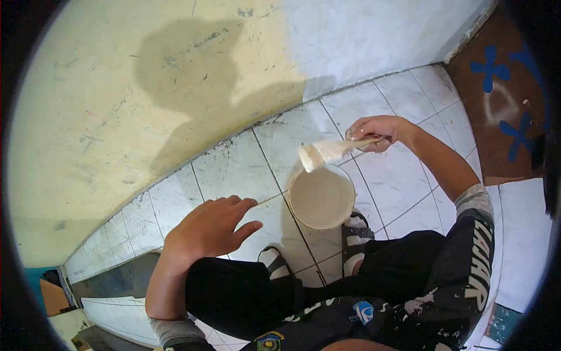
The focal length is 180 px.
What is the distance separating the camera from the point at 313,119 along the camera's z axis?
0.684m

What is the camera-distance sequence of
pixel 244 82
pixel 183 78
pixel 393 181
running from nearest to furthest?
pixel 183 78 < pixel 244 82 < pixel 393 181

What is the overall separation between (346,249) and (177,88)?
2.289ft

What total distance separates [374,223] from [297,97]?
56.6cm

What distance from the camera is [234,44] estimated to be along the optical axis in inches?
11.50

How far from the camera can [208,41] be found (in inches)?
9.96

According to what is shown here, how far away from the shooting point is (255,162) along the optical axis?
0.677m

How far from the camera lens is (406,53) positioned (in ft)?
1.800

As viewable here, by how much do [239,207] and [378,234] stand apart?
0.579 metres

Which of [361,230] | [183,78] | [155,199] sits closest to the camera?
[183,78]

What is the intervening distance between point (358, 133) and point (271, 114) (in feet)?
1.402

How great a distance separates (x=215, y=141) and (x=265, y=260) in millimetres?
495

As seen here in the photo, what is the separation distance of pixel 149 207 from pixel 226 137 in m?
0.538

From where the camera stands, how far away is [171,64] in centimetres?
25.3

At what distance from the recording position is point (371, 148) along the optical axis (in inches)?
12.95

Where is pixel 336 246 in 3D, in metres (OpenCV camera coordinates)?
(0.201, 0.276, 0.631)

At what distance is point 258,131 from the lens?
69.6 cm

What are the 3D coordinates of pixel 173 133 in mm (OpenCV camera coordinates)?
(-347, -128, 475)

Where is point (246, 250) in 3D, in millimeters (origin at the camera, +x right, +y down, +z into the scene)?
(-145, 286, 627)

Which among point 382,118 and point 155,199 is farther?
point 155,199

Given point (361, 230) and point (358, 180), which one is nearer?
point (361, 230)

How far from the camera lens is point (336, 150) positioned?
1.058 feet

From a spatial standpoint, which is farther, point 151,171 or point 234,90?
point 151,171
